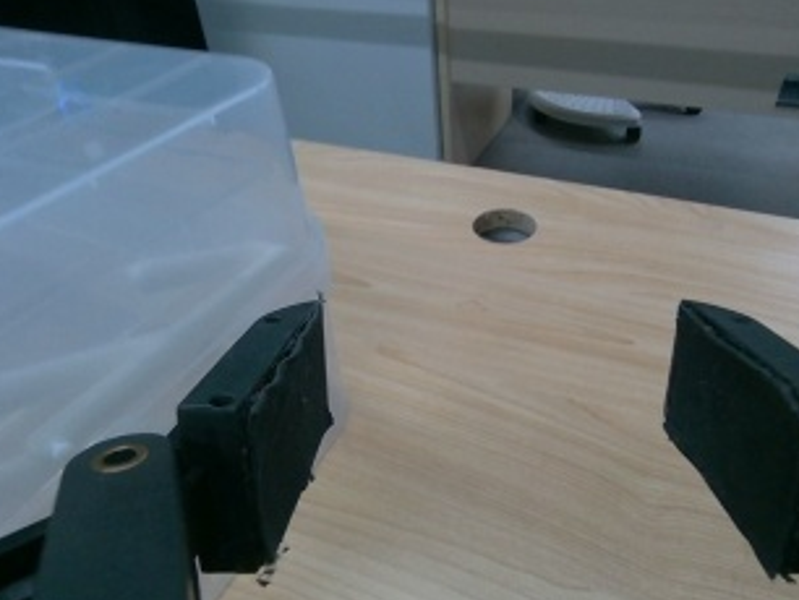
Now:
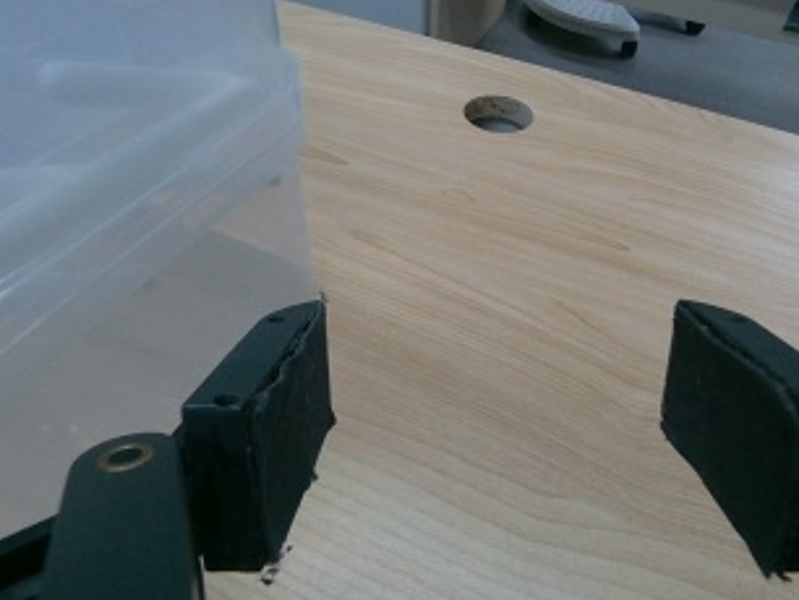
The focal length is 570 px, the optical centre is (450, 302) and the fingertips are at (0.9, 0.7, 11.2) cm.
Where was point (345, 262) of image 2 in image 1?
[373, 377]
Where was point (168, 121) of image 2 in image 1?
[223, 288]
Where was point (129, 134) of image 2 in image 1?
[193, 304]
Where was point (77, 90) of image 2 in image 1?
[155, 278]
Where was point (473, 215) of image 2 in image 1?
[487, 323]
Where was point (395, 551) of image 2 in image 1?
out of view
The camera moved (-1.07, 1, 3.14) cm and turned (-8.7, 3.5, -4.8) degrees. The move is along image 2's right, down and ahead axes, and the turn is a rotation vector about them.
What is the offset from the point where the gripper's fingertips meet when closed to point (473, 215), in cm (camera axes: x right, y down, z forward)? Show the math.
Same point in image 1: (487, 323)
Lens distortion: small
Without the rotation = (487, 323) rotated by (8.7, -3.5, 4.8) degrees = (454, 238)
Shift in y = 238 - 215 = 23 px
Pixels from centre = 238 - 302 = -64 px
Depth = (focal length * move down - pixels from centre * move ahead) / shift = (570 * 1 - (-64) * 3.14) / 23 = (570 - (-200.96)) / 23 = 770.96 / 23 = 33.5 cm
Right of the camera = (x - centre x) * depth / focal length = (473 - 450) * 33.5 / 570 = 1.4 cm
Down from the camera = (y - centre y) * depth / focal length = (215 - 302) * 33.5 / 570 = -5.1 cm
Offset = (right, down, depth) - fingertips = (1.4, -5.1, 33.5) - (0.9, 0.7, 11.2) = (0.5, -5.8, 22.3) cm
Between the fingers? no
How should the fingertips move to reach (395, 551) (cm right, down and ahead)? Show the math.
Same point in image 1: out of view, so can't triangulate
Depth ~ 20.2 cm
Right of the camera = (x - centre x) * depth / focal length = (395 - 450) * 20.2 / 570 = -1.9 cm
Down from the camera = (y - centre y) * depth / focal length = (551 - 302) * 20.2 / 570 = 8.8 cm
Offset = (right, down, depth) - fingertips = (-1.9, 8.8, 20.2) - (0.9, 0.7, 11.2) = (-2.8, 8.1, 9.0) cm
Between the fingers? no
